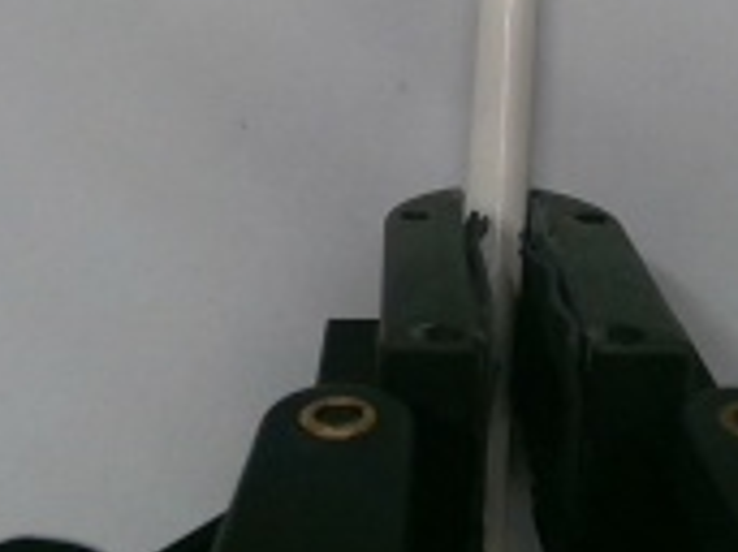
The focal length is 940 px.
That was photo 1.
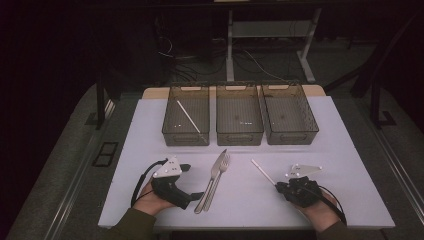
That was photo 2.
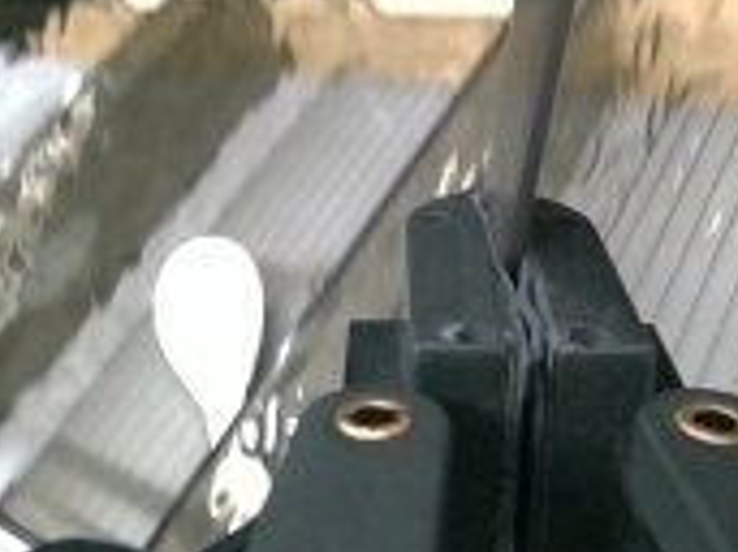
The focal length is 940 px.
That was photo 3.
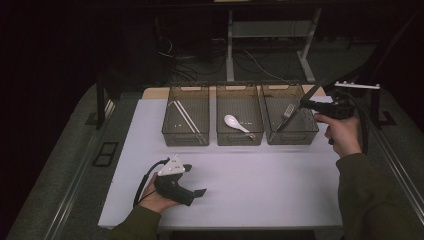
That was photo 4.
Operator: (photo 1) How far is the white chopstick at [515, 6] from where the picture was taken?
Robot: 12.5 centimeters
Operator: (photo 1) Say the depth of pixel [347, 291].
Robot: 11.3 centimeters
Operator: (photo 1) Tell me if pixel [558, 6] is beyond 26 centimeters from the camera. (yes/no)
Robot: No
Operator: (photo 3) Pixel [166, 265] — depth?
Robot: 40.3 centimeters
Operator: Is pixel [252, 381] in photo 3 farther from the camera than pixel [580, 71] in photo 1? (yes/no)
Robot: Yes
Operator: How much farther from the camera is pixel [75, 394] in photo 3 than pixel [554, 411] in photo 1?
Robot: 30.7 centimeters
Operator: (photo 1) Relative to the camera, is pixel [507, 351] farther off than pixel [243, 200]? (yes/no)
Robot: No
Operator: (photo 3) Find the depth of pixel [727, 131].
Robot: 33.0 centimeters
